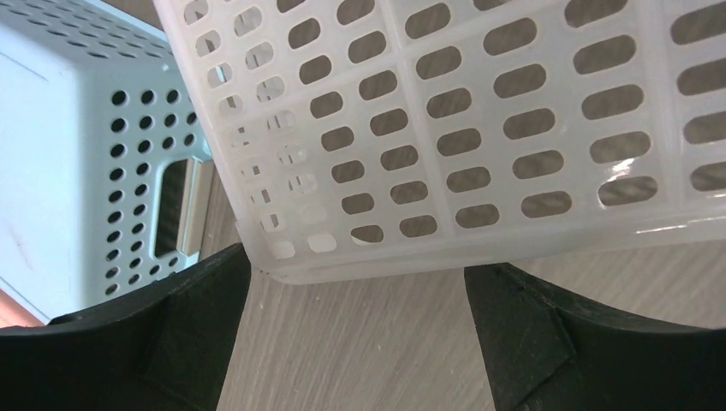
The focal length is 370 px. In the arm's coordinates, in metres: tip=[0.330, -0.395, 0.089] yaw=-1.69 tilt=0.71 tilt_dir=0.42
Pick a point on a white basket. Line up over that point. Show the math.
White basket: at (89, 79)
Going straight down, the gripper lands at: (406, 208)
Offset right in the image ≈ -0.130 m
Offset up in the image ≈ 0.069 m
Image right, in the arm's axes = (cos(yaw), sin(yaw)) = (cos(-1.69), sin(-1.69)) = (-0.119, -0.993)
Image up, in the arm's axes = (-sin(yaw), cos(yaw)) = (0.993, -0.119)
Move = offset right * image right + offset up * image up = -0.130 * (-0.119, -0.993) + 0.069 * (0.993, -0.119) = (0.084, 0.121) m
Goal = tip + move = (0.330, -0.395) + (0.084, 0.121) = (0.414, -0.274) m
Distance to move = sqrt(0.084^2 + 0.121^2) = 0.147 m
Lined up before the move (within 0.02 m)? 0.147 >= 0.02, so no
